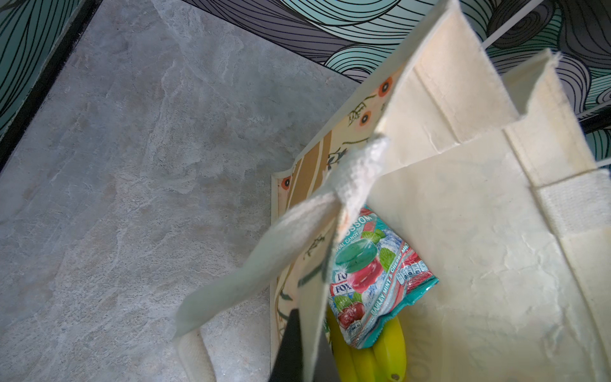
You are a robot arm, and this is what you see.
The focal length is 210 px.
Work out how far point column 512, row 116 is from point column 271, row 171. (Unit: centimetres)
31.2 cm
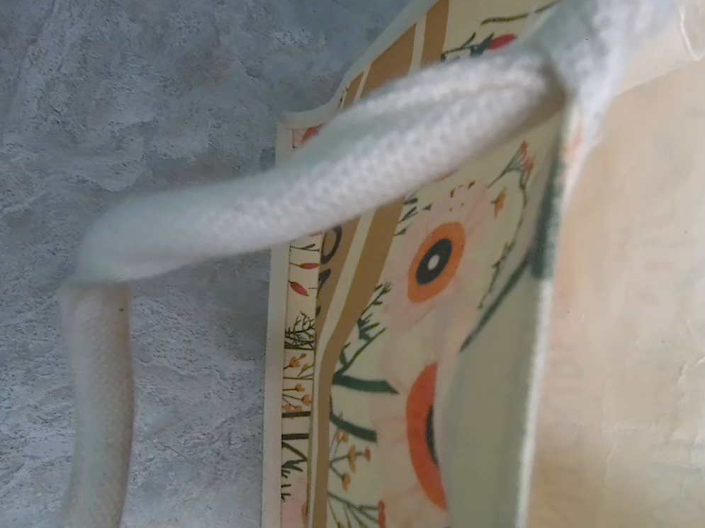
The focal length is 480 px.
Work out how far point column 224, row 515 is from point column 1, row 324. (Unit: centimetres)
16.1 cm
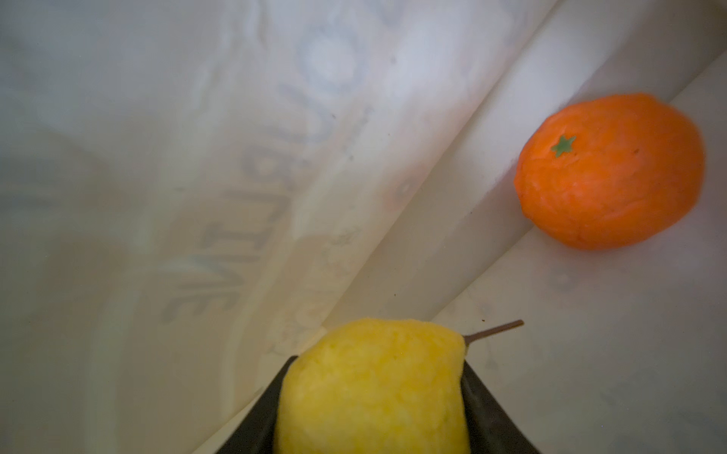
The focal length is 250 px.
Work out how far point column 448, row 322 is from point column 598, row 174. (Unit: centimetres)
13.2 cm
